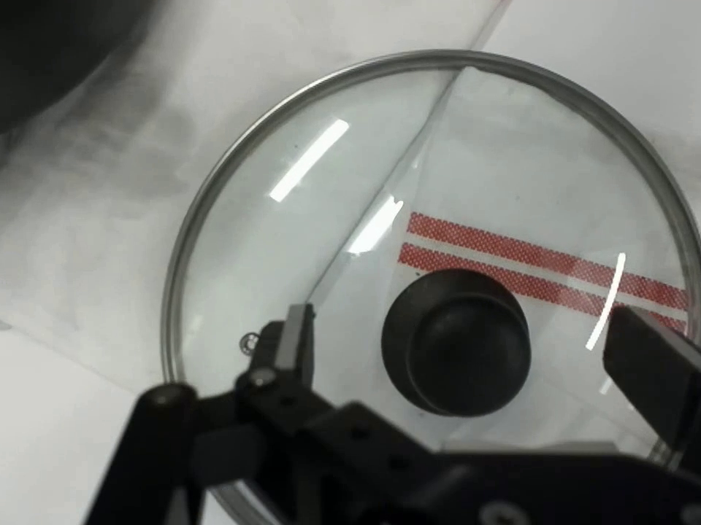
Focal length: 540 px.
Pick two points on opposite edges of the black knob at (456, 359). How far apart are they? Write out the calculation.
Real size: about 5.7 cm
Opposite edges: (456, 269), (456, 415)
Size in the image = 415 - 269 = 146 px
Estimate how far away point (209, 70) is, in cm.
24.2
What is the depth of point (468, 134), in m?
0.250
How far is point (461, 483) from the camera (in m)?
0.078
